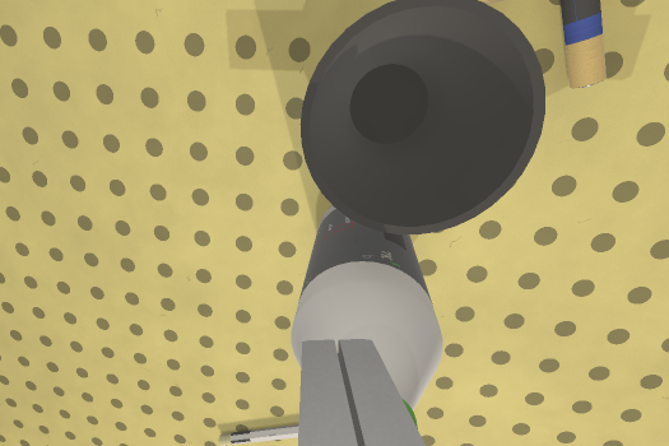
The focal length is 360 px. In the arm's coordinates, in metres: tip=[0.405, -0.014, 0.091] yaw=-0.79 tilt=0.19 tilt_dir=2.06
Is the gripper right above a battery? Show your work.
Battery: at (584, 42)
Spot straight below the gripper: (350, 174)
Error right in the picture ≈ 0.106 m
Error up in the picture ≈ 0.069 m
Picture right, in the arm's axes = (cos(yaw), sin(yaw)) = (cos(-0.79), sin(-0.79)) = (0.704, -0.710)
Picture up, in the arm's axes = (-sin(yaw), cos(yaw)) = (0.710, 0.704)
Move = error right × picture right + error up × picture up = 0.106 × (0.704, -0.710) + 0.069 × (0.710, 0.704) = (0.124, -0.027) m
Target = tip + move = (0.405, -0.014) + (0.124, -0.027) = (0.529, -0.041) m
Distance to move = √(0.124² + (-0.027)²) = 0.127 m
Lined up (within 0.02 m)? 0.127 ≥ 0.02, so no
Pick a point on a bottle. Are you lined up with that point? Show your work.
Bottle: at (370, 301)
Spot straight below the gripper: (350, 174)
Error right in the picture ≈ 0.010 m
Error up in the picture ≈ -0.017 m
Picture right, in the arm's axes = (cos(yaw), sin(yaw)) = (cos(-0.79), sin(-0.79)) = (0.704, -0.710)
Picture up, in the arm's axes = (-sin(yaw), cos(yaw)) = (0.710, 0.704)
Move = error right × picture right + error up × picture up = 0.010 × (0.704, -0.710) + (-0.017) × (0.710, 0.704) = (-0.005, -0.019) m
Target = tip + move = (0.405, -0.014) + (-0.005, -0.019) = (0.400, -0.033) m
Distance to move = √((-0.005)² + (-0.019)²) = 0.01965 m
Lined up (within 0.02 m)? 0.01965 < 0.02, so yes
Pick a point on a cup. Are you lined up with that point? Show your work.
Cup: at (422, 115)
Spot straight below the gripper: (350, 174)
Error right in the picture ≈ 0.039 m
Error up in the picture ≈ 0.036 m
Picture right, in the arm's axes = (cos(yaw), sin(yaw)) = (cos(-0.79), sin(-0.79)) = (0.704, -0.710)
Picture up, in the arm's axes = (-sin(yaw), cos(yaw)) = (0.710, 0.704)
Move = error right × picture right + error up × picture up = 0.039 × (0.704, -0.710) + 0.036 × (0.710, 0.704) = (0.053, -0.002) m
Target = tip + move = (0.405, -0.014) + (0.053, -0.002) = (0.458, -0.016) m
Distance to move = √(0.053² + (-0.002)²) = 0.053 m
Lined up (within 0.02 m)? 0.053 ≥ 0.02, so no
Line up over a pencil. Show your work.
Pencil: at (259, 435)
Spot straight below the gripper: (350, 174)
Error right in the picture ≈ -0.070 m
Error up in the picture ≈ -0.238 m
Picture right, in the arm's axes = (cos(yaw), sin(yaw)) = (cos(-0.79), sin(-0.79)) = (0.704, -0.710)
Picture up, in the arm's axes = (-sin(yaw), cos(yaw)) = (0.710, 0.704)
Move = error right × picture right + error up × picture up = -0.070 × (0.704, -0.710) + (-0.238) × (0.710, 0.704) = (-0.218, -0.118) m
Target = tip + move = (0.405, -0.014) + (-0.218, -0.118) = (0.187, -0.132) m
Distance to move = √((-0.218)² + (-0.118)²) = 0.248 m
Lined up to begin with (within 0.02 m)? 0.248 ≥ 0.02, so no
